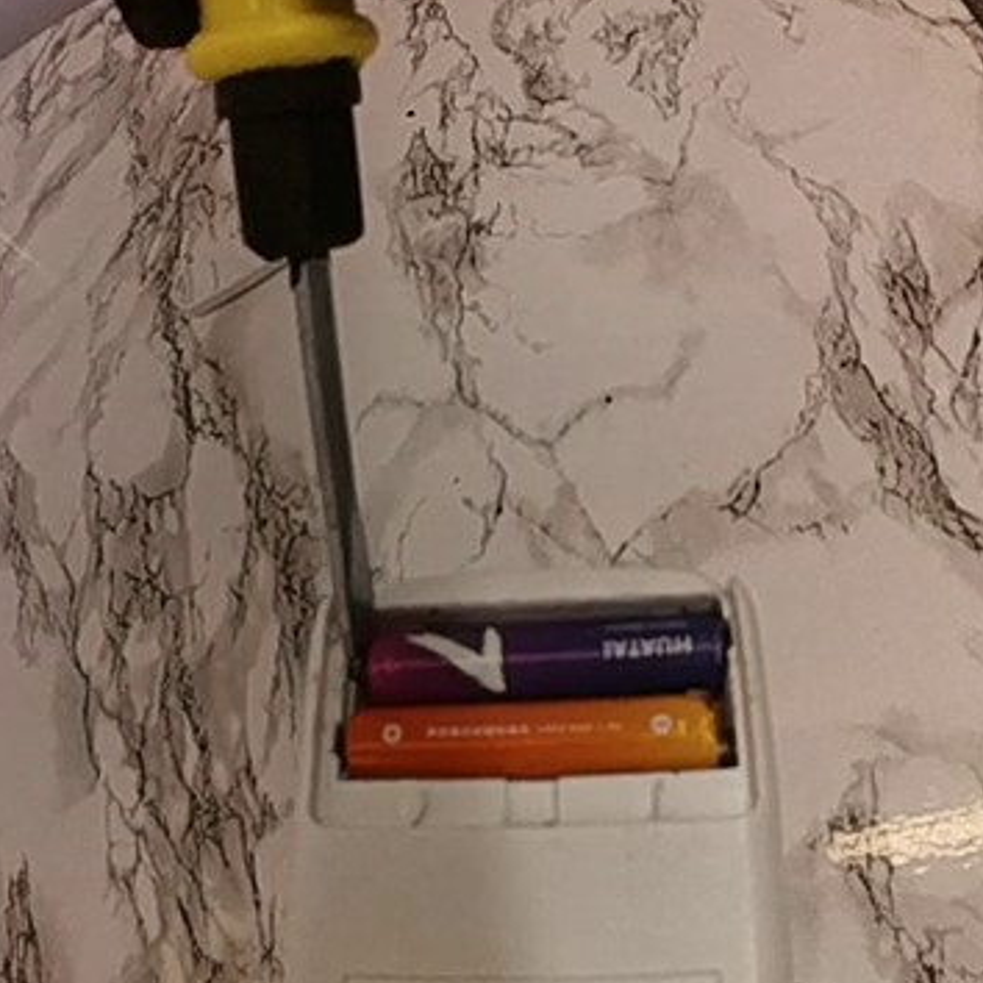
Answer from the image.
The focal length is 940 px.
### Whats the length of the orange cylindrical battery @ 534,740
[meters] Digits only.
0.041

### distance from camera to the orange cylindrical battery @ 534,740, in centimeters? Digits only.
10.1

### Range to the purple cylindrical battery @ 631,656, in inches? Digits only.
4.2

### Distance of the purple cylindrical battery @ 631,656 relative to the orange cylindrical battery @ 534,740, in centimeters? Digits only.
1.5

